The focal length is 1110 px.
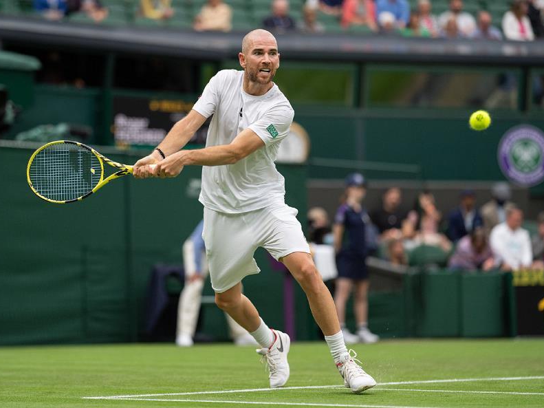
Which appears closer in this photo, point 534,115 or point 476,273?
point 476,273

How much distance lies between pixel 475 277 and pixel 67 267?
6.42 meters

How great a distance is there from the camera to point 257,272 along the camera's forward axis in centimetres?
742

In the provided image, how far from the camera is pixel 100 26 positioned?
17872 mm

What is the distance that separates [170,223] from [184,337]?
154 centimetres

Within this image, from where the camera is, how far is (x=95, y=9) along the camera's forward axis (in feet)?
62.4

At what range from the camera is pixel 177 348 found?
13266 millimetres

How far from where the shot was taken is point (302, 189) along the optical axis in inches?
609

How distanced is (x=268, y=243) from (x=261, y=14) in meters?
14.2

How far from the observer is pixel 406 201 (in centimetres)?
1900

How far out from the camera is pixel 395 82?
2147 cm

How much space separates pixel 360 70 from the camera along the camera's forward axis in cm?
2122

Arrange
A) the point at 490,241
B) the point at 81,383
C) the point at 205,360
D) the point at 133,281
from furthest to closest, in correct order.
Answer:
1. the point at 490,241
2. the point at 133,281
3. the point at 205,360
4. the point at 81,383

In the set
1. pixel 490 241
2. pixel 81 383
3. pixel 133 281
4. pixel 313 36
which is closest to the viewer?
pixel 81 383

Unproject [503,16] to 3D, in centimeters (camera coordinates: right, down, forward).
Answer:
(479, -387, 2299)

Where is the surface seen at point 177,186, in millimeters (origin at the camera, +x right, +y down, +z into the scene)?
(-1251, -228, 14711)

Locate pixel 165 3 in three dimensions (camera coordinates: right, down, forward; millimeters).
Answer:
(-1929, -3622, 20050)

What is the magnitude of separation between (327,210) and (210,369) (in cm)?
958

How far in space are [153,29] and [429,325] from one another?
22.6 feet

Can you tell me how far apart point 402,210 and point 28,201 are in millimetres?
7525

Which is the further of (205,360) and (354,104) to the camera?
(354,104)

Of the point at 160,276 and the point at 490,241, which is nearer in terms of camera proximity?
the point at 160,276

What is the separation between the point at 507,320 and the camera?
55.1ft
